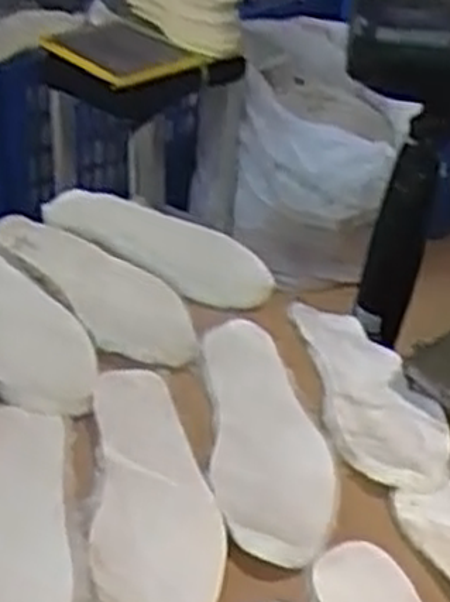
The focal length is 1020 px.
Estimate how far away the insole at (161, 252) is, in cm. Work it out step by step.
Opposite edges: (59, 193), (268, 298)
Physical size ≈ 24.1 cm
Size in the image = sqrt((268 - 59)^2 + (298 - 193)^2) = 234 px
Distance = focal length * physical size / size in the image = 1020 * 24.1 / 234 = 105.1 cm
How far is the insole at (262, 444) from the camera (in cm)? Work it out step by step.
Opposite edges: (213, 328), (309, 563)
Physical size ≈ 20.9 cm
Size in the image = sqrt((309 - 213)^2 + (563 - 328)^2) = 254 px
Distance = focal length * physical size / size in the image = 1020 * 20.9 / 254 = 83.9 cm
